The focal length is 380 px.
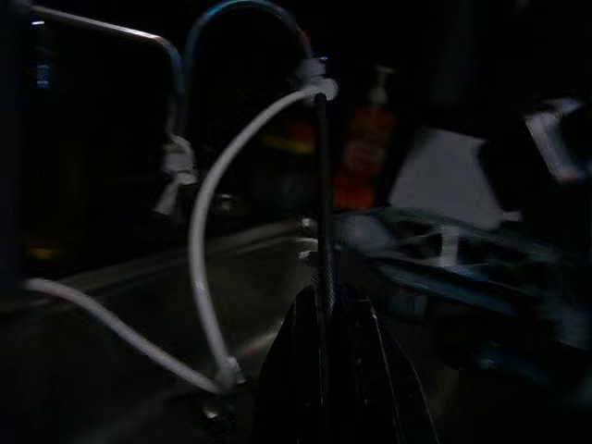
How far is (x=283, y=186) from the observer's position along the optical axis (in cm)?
64.6

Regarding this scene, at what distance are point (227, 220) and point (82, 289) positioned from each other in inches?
8.66

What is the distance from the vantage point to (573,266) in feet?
0.403

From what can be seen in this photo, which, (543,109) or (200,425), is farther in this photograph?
(200,425)

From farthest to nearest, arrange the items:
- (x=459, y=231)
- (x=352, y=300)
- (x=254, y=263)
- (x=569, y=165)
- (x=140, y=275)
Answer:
(x=254, y=263) > (x=140, y=275) > (x=569, y=165) > (x=459, y=231) > (x=352, y=300)

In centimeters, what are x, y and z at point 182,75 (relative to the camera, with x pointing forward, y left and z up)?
(31.4, 10.0, 12.4)

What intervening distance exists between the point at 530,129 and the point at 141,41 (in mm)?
278

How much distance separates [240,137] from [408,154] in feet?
1.603

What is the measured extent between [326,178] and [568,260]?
88 millimetres

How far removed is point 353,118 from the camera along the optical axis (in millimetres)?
656

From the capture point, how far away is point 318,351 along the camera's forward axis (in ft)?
0.255

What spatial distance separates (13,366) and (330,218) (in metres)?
0.360

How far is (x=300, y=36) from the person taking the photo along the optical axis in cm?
45.4

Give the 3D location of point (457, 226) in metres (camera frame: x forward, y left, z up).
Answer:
(0.115, -0.048, -0.001)

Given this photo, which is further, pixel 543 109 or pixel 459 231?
pixel 543 109

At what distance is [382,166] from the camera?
0.685m

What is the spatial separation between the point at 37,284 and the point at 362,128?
0.525m

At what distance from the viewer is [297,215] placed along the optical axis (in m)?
0.669

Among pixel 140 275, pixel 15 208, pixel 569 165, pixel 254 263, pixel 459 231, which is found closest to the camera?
pixel 459 231

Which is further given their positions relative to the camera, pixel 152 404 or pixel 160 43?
pixel 152 404

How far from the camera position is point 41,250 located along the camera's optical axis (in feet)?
1.189

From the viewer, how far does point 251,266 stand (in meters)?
0.555

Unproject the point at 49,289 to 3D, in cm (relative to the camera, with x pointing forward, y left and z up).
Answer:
(33.7, 23.0, -6.2)
